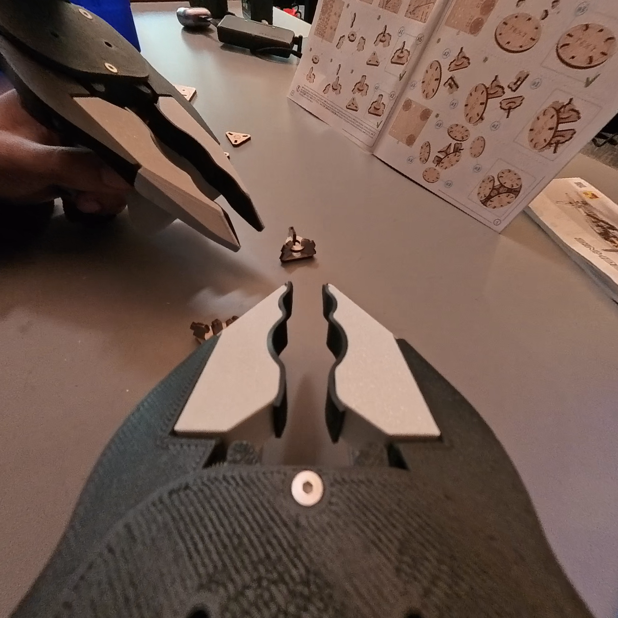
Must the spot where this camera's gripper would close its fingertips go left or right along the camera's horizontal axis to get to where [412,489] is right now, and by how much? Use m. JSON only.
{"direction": "right", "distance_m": 0.020}

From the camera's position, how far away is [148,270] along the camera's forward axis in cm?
20.3

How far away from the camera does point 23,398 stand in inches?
5.80

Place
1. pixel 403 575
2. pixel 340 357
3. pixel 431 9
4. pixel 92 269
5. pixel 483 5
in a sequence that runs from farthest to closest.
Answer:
pixel 431 9 > pixel 483 5 > pixel 92 269 > pixel 340 357 > pixel 403 575

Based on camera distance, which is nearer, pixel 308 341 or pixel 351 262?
pixel 308 341

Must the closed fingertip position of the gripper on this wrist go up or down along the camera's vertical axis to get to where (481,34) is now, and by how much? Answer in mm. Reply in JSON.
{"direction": "up", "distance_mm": 240}

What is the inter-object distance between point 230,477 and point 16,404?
0.177m

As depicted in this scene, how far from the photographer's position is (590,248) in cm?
27.0

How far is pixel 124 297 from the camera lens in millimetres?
188

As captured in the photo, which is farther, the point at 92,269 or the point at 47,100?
the point at 92,269

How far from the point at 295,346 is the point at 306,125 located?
0.328 metres

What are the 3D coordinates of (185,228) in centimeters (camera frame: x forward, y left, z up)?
(23.0, 11.0, 7.1)

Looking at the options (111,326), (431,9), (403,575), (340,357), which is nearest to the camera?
(403,575)

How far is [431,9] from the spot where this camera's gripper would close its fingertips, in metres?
0.323

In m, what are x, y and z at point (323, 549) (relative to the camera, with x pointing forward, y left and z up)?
(0.042, -0.002, -0.039)

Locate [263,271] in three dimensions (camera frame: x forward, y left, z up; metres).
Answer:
(0.216, 0.038, 0.031)

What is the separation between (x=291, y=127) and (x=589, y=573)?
46.9cm

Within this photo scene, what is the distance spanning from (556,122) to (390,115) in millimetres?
159

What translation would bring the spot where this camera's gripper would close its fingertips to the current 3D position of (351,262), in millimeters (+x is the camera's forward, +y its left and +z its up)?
(80, -38, 27)

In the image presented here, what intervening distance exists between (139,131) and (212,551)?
0.618 ft

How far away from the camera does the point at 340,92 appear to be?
0.343 m

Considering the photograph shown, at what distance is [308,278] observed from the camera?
217 mm

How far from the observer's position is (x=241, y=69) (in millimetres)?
432

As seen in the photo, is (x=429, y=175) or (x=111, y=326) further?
(x=429, y=175)

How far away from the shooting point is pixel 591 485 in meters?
0.158

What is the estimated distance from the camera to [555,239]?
0.925ft

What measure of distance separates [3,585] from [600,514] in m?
0.301
